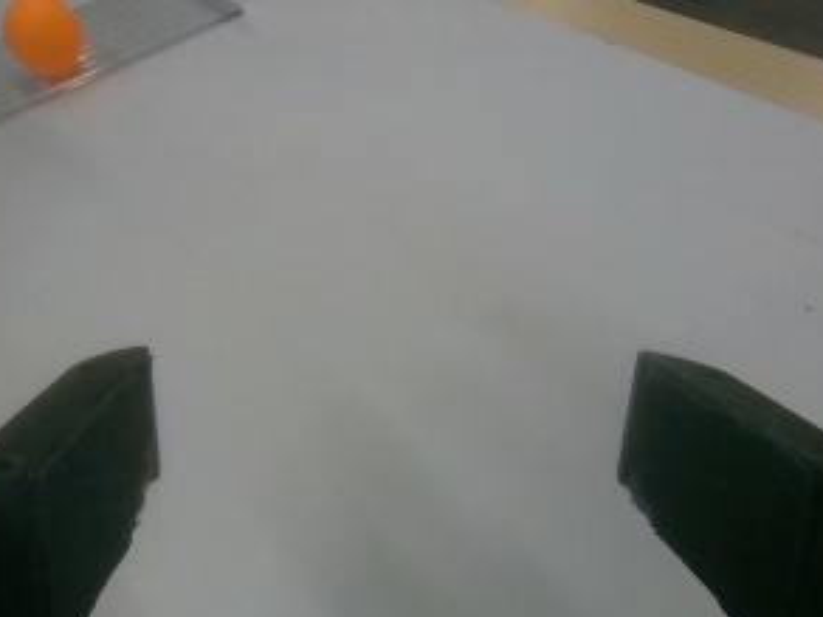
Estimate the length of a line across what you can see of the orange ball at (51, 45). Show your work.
Actual span ≈ 4.0 cm
Opposite edges: (7, 45), (85, 45)
Apparent span = 85 - 7 = 78 px
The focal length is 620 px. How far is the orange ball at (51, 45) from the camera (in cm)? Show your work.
Depth = focal length × actual span / apparent span = 620 × 4.0 / 78 = 31.8 cm
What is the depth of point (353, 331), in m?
0.225
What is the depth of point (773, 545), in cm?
6.9
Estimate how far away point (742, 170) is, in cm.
26.3
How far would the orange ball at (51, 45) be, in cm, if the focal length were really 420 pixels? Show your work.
Depth = focal length × actual span / apparent span = 420 × 4.0 / 78 = 21.5 cm
